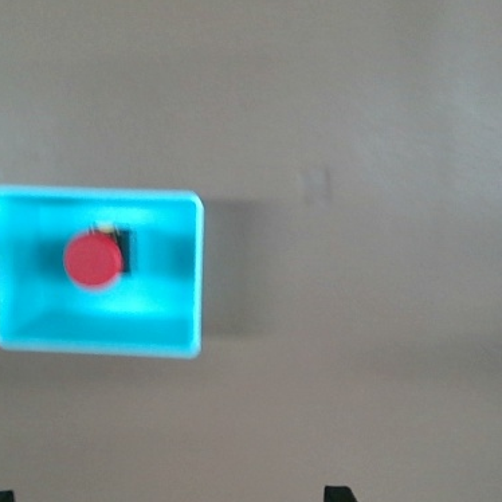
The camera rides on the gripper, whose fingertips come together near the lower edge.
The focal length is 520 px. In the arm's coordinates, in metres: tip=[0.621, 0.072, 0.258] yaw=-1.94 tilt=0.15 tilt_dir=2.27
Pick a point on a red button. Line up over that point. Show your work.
Red button: pixel (94, 261)
Spot straight below the gripper: (217, 308)
Gap right in the picture ≈ -0.073 m
Gap up in the picture ≈ 0.051 m
Picture right, in the arm's axes = (cos(yaw), sin(yaw)) = (cos(-1.94), sin(-1.94)) = (-0.361, -0.933)
Picture up, in the arm's axes = (-sin(yaw), cos(yaw)) = (0.933, -0.361)
Move = gap right * picture right + gap up * picture up = -0.073 * (-0.361, -0.933) + 0.051 * (0.933, -0.361) = (0.074, 0.050) m
New position = tip + move = (0.621, 0.072) + (0.074, 0.050) = (0.695, 0.122) m
Length of the move = sqrt(0.074^2 + 0.050^2) = 0.089 m
Lined up to begin with (within 0.02 m)? 0.089 >= 0.02, so no
